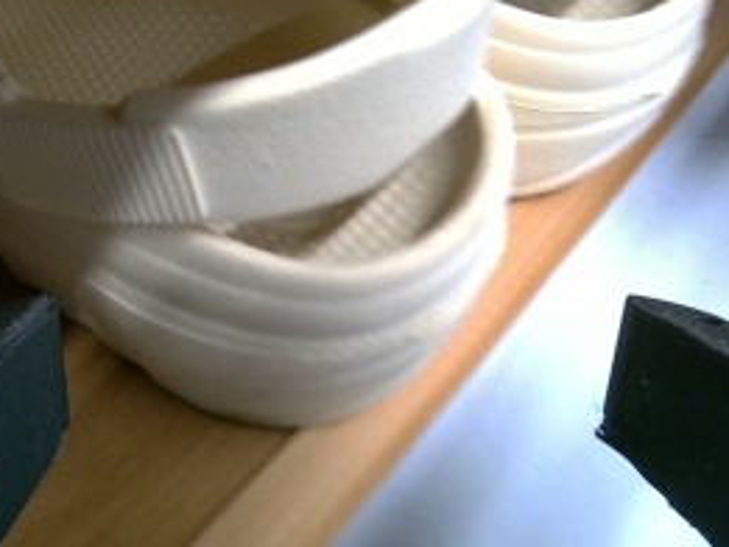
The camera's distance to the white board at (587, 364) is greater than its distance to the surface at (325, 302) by fifty-four millimetres.
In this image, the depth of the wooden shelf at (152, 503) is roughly one hundred twenty-two millimetres.
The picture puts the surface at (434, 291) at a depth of one hundred fifteen millimetres.
